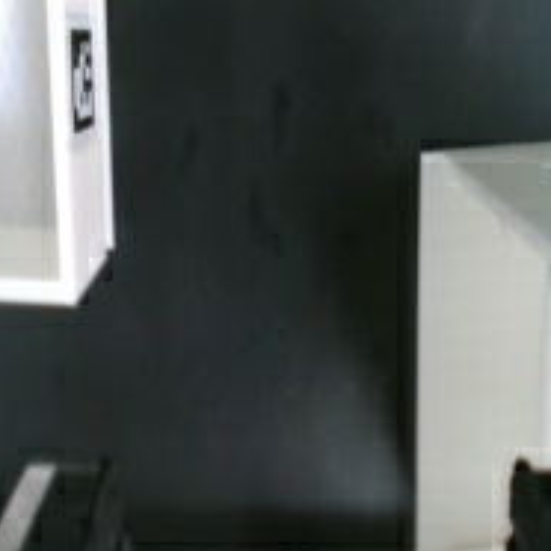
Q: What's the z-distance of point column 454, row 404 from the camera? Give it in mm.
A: It's roughly 219 millimetres from the lens.
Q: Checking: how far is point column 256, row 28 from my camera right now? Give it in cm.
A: That's 19.0 centimetres.
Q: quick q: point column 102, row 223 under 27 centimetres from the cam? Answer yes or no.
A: yes
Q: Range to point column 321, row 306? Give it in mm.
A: 210 millimetres, roughly.
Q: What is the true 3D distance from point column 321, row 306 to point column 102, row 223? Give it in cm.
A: About 9.5 centimetres, straight-line.
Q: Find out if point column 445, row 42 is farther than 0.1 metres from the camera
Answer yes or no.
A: yes
